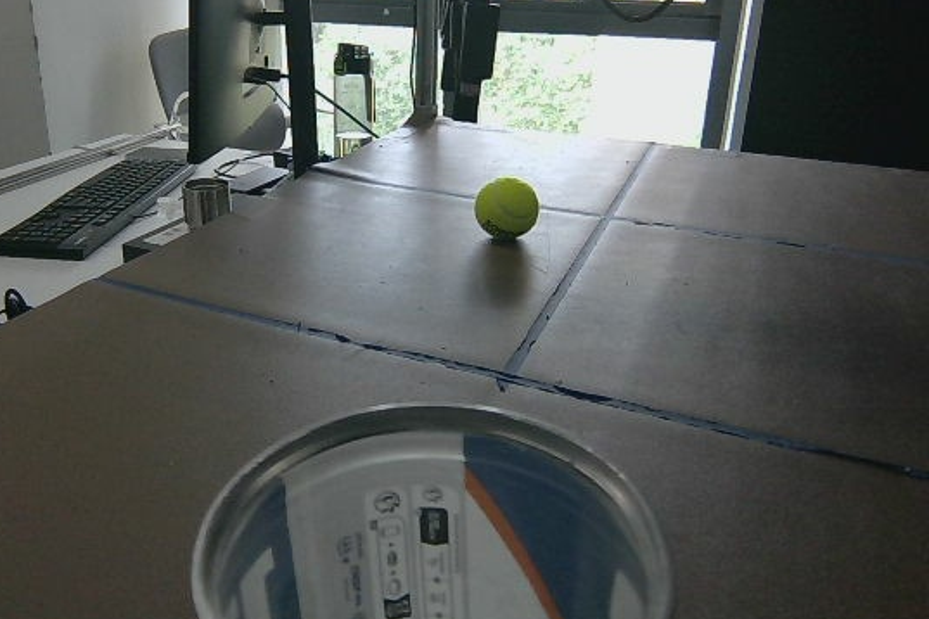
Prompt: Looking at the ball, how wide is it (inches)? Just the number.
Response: 2.6

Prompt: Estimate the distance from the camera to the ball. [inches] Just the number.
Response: 32.8

